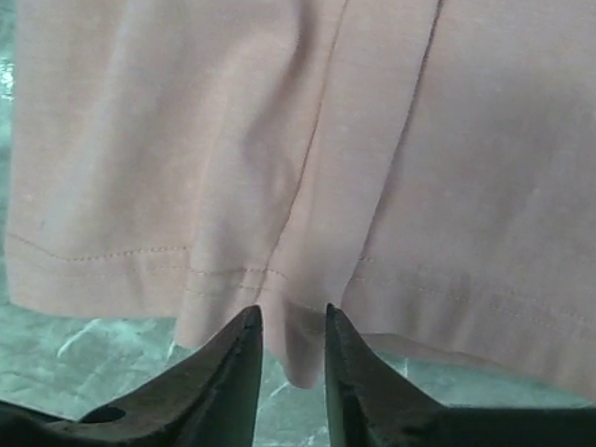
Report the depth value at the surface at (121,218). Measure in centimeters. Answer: Approximately 16.2 centimeters.
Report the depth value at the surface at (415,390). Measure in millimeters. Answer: The depth is 87 millimeters.
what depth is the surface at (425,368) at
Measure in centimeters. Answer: Close to 18.6 centimeters.
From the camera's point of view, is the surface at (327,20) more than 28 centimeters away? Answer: No.
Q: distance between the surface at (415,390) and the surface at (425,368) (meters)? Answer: Somewhere around 0.105 meters.
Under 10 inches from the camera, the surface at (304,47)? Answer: Yes.
